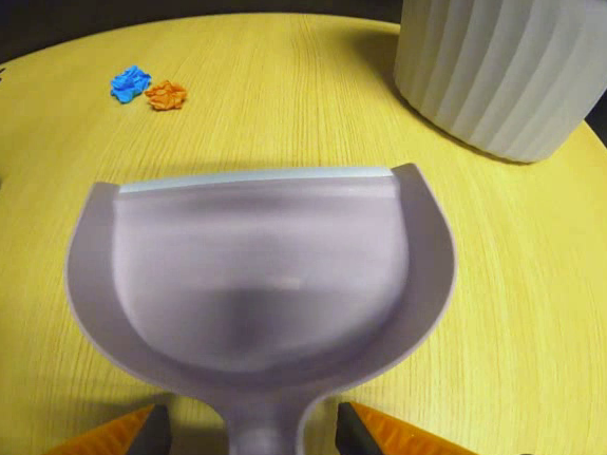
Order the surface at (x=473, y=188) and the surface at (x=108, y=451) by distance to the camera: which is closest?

surface at (x=108, y=451)

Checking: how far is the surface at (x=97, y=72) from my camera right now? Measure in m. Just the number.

0.35

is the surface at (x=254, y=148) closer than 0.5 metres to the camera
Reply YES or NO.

YES

